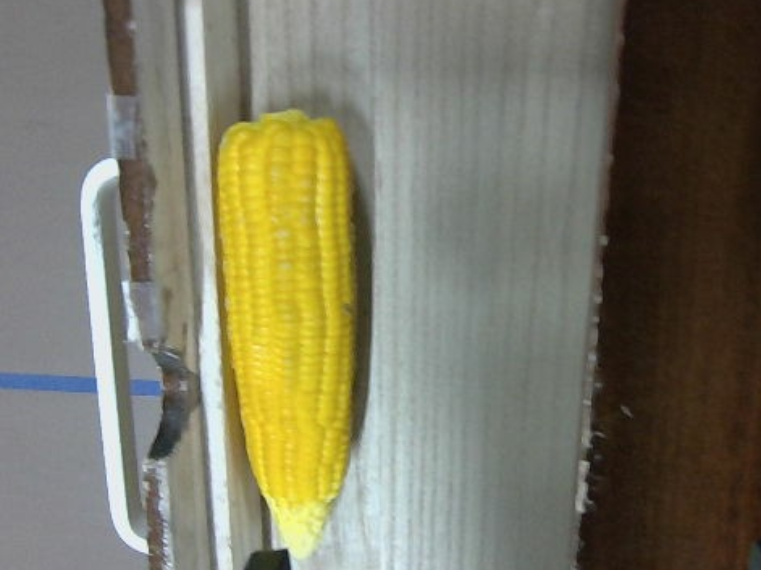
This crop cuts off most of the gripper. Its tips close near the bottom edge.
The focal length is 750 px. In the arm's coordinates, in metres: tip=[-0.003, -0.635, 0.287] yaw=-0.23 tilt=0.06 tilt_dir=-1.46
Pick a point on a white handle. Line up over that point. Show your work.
White handle: at (99, 202)
Spot straight below the gripper: (481, 363)
Offset right in the picture ≈ -0.144 m
Offset up in the picture ≈ 0.073 m
Picture right, in the arm's axes = (cos(yaw), sin(yaw)) = (cos(-0.23), sin(-0.23)) = (0.974, -0.228)
Picture up, in the arm's axes = (-sin(yaw), cos(yaw)) = (0.228, 0.974)
Move = offset right × picture right + offset up × picture up = -0.144 × (0.974, -0.228) + 0.073 × (0.228, 0.974) = (-0.124, 0.104) m
New position = tip + move = (-0.003, -0.635) + (-0.124, 0.104) = (-0.127, -0.531) m
Distance to move = √((-0.124)² + 0.104²) = 0.162 m
Lined up before moving (within 0.02 m)? 0.162 ≥ 0.02, so no
